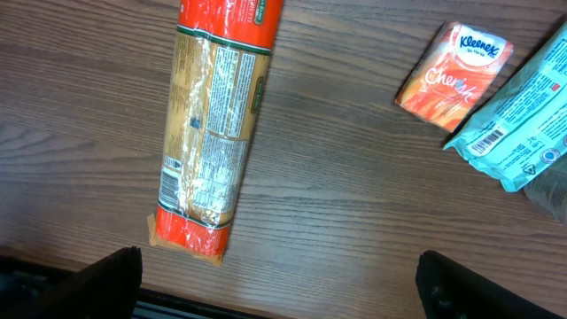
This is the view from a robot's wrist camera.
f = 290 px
Operator: Which image direction, right or left, takes a centred tool toward the teal packet @ (x=510, y=140)?
Robot: Right.
Operator: Would a small pan to the left move the teal packet @ (x=510, y=140) closer to the edge of the picture?
Robot: Yes.
